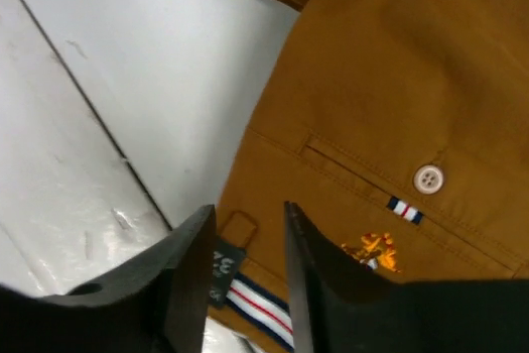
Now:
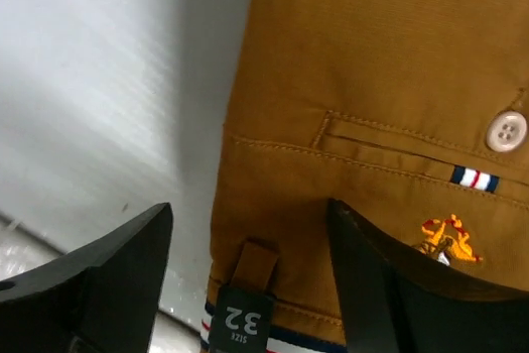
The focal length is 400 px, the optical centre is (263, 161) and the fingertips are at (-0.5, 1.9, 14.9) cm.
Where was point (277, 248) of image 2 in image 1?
[256, 221]
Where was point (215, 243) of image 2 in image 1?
[220, 204]
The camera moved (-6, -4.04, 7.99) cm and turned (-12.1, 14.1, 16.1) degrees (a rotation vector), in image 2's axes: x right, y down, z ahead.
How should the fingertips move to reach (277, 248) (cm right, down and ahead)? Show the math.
In image 1: (256, 221)
Lens distortion: small
Corrected for the turn = (256, 221) rotated by (12.1, -14.1, -16.1) degrees = (162, 151)
Parallax in x = 162 - 277 = -115 px
Pixels from centre = 162 - 263 = -101 px
Depth = (focal length * move right - pixels from centre * move ahead) / parallax = (400 * (-6) - (-101) * 7.99) / (-115) = (-2400 - (-806.99)) / (-115) = -1593.01 / (-115) = 13.9 cm
Right of the camera = (x - centre x) * depth / focal length = (277 - 263) * 13.9 / 400 = 0.5 cm
Down from the camera = (y - centre y) * depth / focal length = (248 - 161) * 13.9 / 400 = 3.0 cm
From the fingertips = (right, down, depth) - fingertips = (0.5, 3.0, 13.9) - (-0.5, 1.9, 14.9) = (1.0, 1.1, -1.0) cm
Would closing now pinch that exact spot? yes
